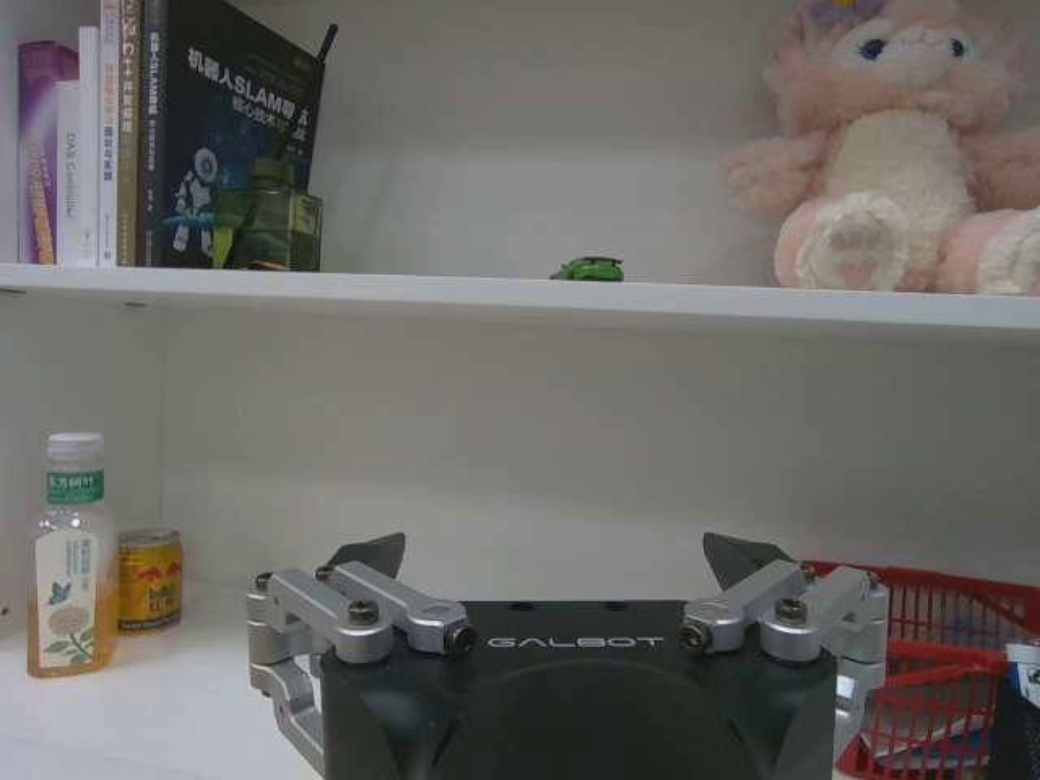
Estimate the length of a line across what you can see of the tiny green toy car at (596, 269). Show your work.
True size ≈ 4.5 cm
Opposite edges: (561, 268), (621, 270)
Size in the image = √((621 − 561)² + (270 − 268)²) = 60 px
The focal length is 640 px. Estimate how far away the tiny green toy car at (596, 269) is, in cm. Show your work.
Distance from the camera = focal length × true size / size in the image = 640 × 4.5 / 60 = 48.0 cm
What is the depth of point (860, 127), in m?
0.48
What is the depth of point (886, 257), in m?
0.39
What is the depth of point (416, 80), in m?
0.68
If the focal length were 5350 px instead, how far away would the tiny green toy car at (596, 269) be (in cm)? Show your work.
Distance from the camera = focal length × true size / size in the image = 5350 × 4.5 / 60 = 401.2 cm
